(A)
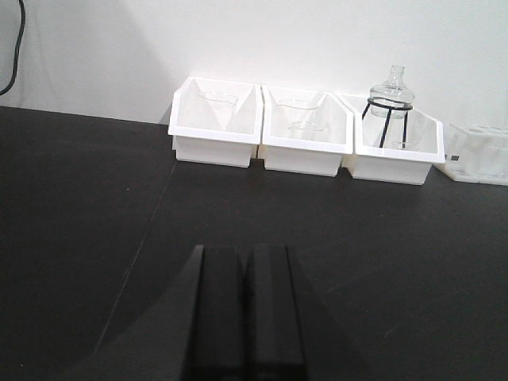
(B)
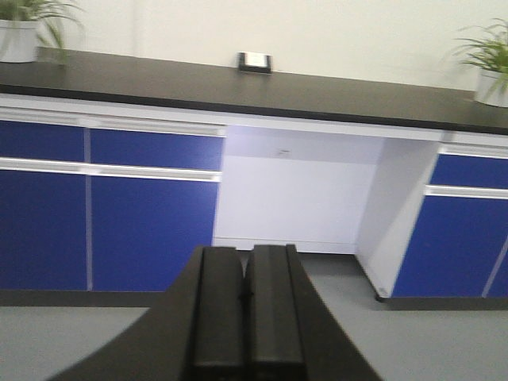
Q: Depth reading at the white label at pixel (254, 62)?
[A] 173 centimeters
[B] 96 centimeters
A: [A] 173 centimeters
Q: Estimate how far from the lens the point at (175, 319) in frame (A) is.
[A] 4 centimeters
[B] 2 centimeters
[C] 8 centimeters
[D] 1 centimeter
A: [C] 8 centimeters
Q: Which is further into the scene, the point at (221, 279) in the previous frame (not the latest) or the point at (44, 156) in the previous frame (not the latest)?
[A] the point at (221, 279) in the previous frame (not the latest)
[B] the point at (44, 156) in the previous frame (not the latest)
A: [B] the point at (44, 156) in the previous frame (not the latest)
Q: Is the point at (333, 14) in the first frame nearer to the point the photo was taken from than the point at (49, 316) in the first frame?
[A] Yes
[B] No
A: [B] No
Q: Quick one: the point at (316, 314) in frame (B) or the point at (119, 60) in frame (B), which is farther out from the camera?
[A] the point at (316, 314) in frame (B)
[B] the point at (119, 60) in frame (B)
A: [B] the point at (119, 60) in frame (B)
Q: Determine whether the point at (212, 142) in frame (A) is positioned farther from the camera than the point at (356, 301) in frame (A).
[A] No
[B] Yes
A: [B] Yes
